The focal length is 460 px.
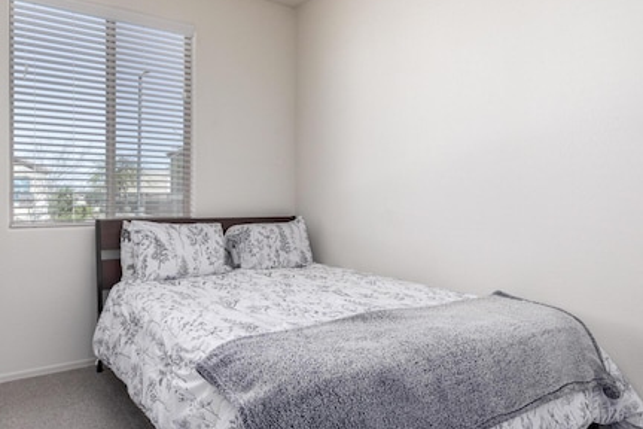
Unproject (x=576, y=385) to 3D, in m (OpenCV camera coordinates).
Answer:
(0.96, 0.65, 1.93)

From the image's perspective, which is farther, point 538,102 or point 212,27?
point 212,27

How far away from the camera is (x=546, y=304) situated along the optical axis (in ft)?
7.75

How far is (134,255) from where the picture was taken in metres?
2.71

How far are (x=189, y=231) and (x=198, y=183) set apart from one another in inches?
20.3

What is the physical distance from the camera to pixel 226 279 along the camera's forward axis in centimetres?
279

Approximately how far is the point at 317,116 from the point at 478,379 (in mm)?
2528

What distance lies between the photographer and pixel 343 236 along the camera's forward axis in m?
3.49

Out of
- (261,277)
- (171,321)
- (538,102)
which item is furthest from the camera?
(261,277)

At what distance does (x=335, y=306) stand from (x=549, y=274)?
1044mm

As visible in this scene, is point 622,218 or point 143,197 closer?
point 622,218

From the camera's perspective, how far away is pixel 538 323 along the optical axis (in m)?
1.95

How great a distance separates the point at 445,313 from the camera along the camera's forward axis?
1.99 m

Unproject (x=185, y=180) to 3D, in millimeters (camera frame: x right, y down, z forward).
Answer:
(-1037, -254, 3360)

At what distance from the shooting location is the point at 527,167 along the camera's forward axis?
243 centimetres

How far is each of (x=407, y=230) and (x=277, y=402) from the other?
6.40ft

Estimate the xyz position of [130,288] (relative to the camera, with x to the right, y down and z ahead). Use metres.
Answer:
(-1.10, 0.42, 2.53)

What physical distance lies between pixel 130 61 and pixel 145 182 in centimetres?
85

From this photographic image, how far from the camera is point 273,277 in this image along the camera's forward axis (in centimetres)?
289

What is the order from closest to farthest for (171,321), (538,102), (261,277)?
(171,321) < (538,102) < (261,277)

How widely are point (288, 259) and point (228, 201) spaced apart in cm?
67

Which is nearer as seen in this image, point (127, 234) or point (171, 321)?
point (171, 321)

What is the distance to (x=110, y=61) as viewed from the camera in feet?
9.63
